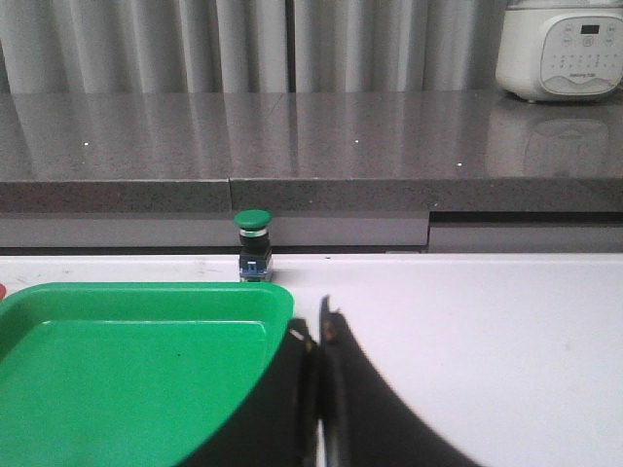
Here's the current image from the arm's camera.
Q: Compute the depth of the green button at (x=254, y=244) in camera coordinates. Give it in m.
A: 0.477
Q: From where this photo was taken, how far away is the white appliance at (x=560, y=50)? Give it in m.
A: 0.823
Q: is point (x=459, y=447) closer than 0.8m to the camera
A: yes
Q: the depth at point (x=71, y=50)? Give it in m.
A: 1.107
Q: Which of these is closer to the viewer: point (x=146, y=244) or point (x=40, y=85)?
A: point (x=146, y=244)
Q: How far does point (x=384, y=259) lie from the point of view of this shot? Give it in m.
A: 0.545
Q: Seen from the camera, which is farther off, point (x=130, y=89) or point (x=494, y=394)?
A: point (x=130, y=89)
